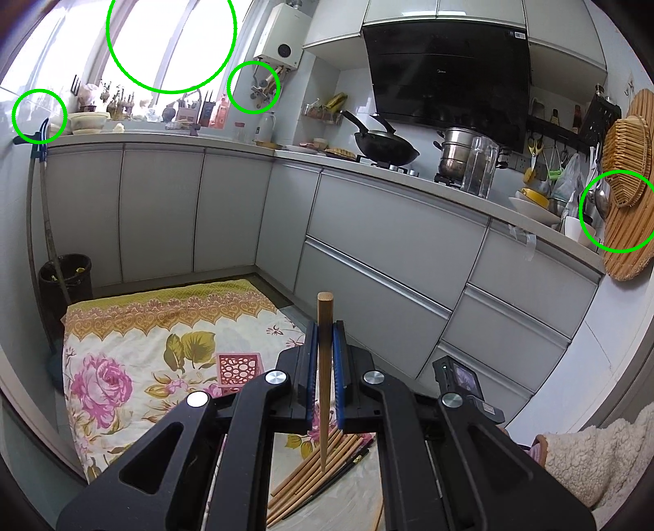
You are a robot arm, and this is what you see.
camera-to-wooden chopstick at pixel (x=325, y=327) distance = 122 mm
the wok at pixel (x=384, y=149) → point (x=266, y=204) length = 708 mm
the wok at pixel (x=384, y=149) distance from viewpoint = 1059 mm
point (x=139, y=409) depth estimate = 295 mm
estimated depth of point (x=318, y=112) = 1493 mm
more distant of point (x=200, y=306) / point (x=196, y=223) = Point (x=196, y=223)
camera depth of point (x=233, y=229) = 1307 mm
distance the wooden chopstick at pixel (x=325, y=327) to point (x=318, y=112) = 1752 mm
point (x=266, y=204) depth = 1369 mm
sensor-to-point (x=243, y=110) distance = 1488 mm
